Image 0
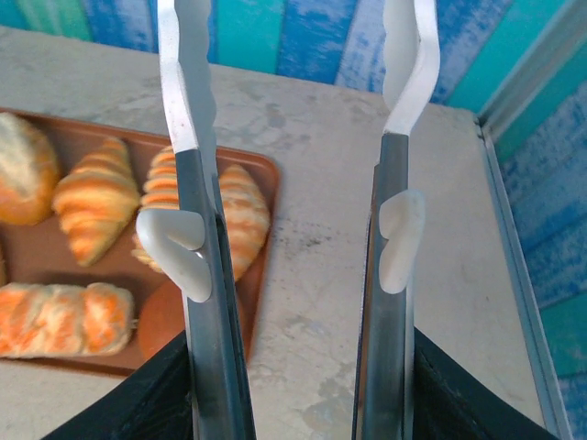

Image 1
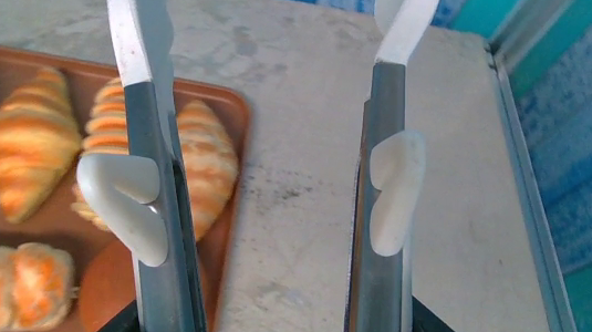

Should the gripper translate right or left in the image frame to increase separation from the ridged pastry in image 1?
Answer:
Right
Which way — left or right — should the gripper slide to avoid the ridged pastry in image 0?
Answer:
Right
